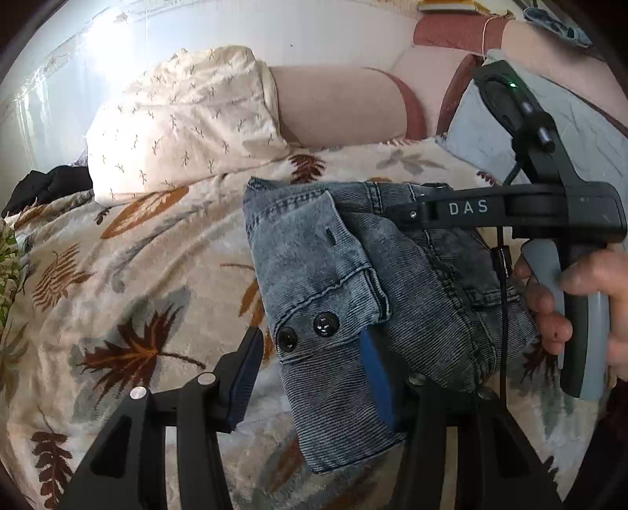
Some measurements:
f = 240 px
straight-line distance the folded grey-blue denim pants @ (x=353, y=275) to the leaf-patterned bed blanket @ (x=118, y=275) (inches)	9.8
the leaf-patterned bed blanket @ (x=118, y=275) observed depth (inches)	8.1
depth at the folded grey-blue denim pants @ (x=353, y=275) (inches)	5.0
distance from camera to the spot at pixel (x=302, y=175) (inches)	13.6
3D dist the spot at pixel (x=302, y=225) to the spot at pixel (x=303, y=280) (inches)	1.6
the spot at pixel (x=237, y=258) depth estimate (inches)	9.0
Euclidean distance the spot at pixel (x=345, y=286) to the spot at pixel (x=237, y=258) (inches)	5.3
